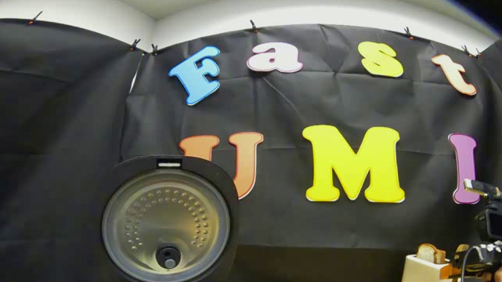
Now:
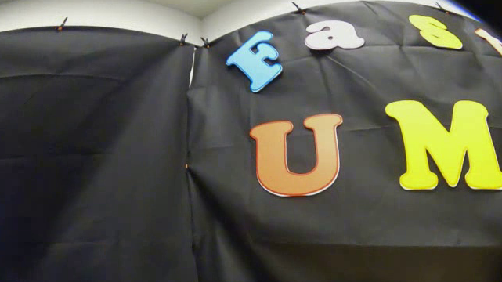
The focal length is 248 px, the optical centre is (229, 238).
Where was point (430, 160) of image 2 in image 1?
[334, 177]
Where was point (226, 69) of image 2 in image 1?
[167, 79]
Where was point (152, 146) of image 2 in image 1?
[88, 150]
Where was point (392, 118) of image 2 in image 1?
[307, 140]
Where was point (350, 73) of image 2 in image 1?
[279, 96]
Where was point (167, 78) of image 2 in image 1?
[111, 83]
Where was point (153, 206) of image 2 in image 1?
[85, 207]
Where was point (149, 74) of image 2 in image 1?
[95, 78]
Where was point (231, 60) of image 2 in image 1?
[174, 71]
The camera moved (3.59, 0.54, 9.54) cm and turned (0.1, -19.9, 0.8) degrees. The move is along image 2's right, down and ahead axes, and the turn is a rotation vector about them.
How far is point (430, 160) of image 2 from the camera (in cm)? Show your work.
Match in image 1: (334, 177)
Lens distortion: too large to triangulate
Depth: about 43.0 cm
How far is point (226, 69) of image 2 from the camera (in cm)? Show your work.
Match in image 1: (167, 79)
Lens distortion: too large to triangulate
Depth: about 77.1 cm
